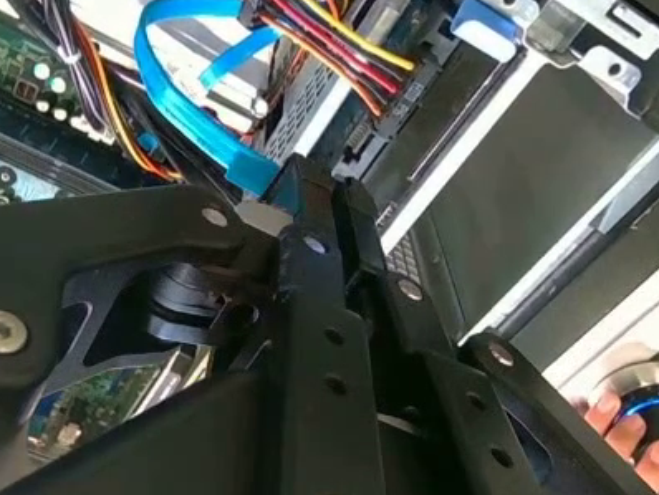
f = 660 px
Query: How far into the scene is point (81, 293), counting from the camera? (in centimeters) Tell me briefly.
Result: Roughly 9.0 cm from the viewpoint.
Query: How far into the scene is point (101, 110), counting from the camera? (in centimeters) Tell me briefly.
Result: Roughly 27.7 cm from the viewpoint.
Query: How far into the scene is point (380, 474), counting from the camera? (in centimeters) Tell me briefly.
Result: Roughly 7.5 cm from the viewpoint.
